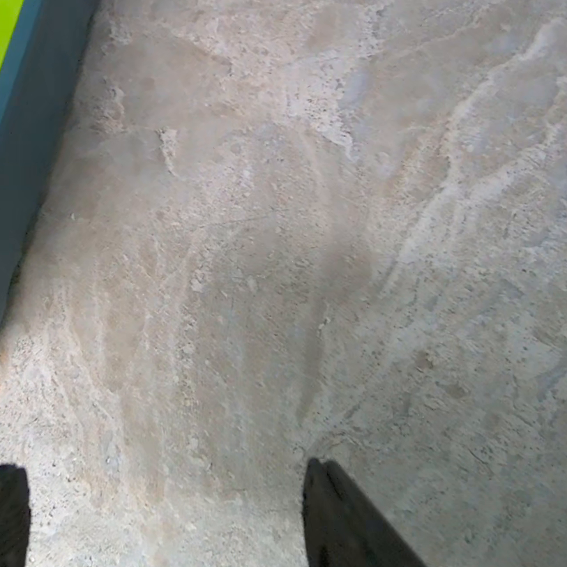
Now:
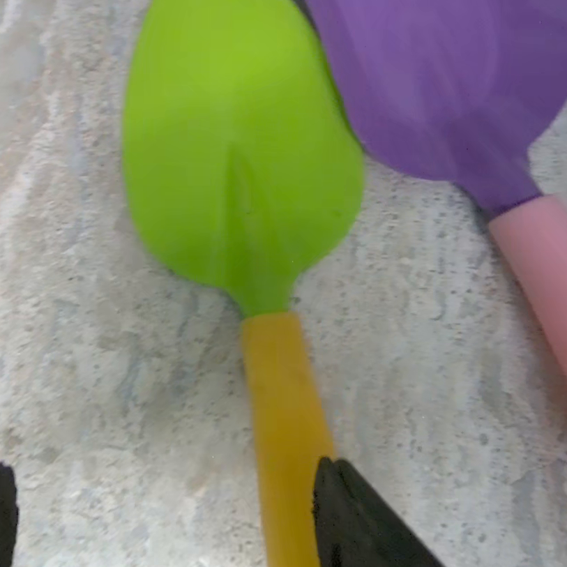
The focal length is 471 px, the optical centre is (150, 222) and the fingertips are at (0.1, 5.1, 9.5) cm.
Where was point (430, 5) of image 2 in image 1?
out of view
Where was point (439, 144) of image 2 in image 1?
out of view
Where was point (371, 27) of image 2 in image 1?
out of view
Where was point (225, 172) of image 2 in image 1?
out of view
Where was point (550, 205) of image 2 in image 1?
out of view
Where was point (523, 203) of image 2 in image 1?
out of view
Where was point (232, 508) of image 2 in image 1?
out of view
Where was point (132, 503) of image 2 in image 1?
[524, 471]
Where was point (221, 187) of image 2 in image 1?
out of view
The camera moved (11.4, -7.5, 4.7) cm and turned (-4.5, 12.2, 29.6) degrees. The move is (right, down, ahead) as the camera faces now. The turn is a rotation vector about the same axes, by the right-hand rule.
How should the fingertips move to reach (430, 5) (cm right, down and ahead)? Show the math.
In image 1: out of view, so can't triangulate
Estimated depth ≈ 13.6 cm
Right of the camera ≈ 8.1 cm
Down from the camera ≈ -5.8 cm
From the fingertips = (right, down, depth) - fingertips = (8.1, -5.8, 13.6) - (0.1, 5.1, 9.5) = (8.0, -10.9, 4.1) cm
If I closed now, would that point be between the fingertips? no
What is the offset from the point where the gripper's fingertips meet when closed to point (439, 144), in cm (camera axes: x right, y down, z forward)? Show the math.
In image 1: out of view, so can't triangulate
Estimated depth ≈ 13.4 cm
Right of the camera = (x - centre x) * depth / focal length = (439 - 150) * 13.4 / 471 = 8.2 cm
Down from the camera = (y - centre y) * depth / focal length = (144 - 222) * 13.4 / 471 = -2.2 cm
From the fingertips = (right, down, depth) - fingertips = (8.2, -2.2, 13.4) - (0.1, 5.1, 9.5) = (8.1, -7.3, 3.9) cm
If I closed now, would that point be between the fingertips? no
